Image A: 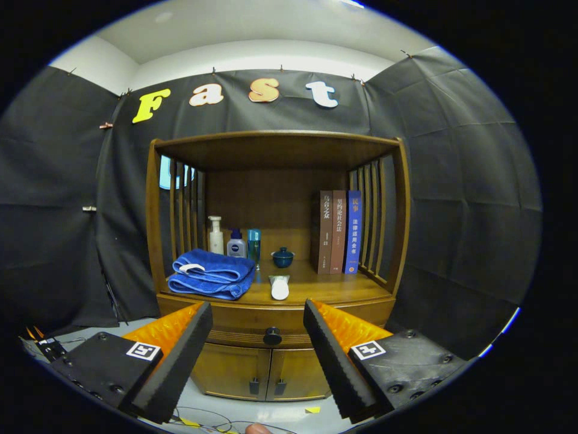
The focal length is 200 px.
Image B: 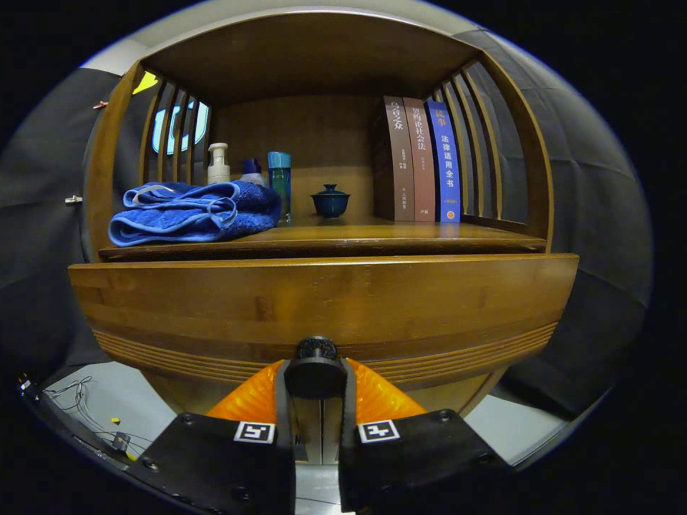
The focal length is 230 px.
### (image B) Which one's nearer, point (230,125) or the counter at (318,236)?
counter at (318,236)

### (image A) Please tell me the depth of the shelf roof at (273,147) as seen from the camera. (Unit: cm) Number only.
43.3

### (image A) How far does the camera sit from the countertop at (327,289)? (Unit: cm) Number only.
44.2

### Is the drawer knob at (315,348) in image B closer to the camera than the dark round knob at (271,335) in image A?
yes

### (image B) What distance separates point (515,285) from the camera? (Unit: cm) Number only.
15.2

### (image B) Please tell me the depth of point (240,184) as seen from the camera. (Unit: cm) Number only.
21.4

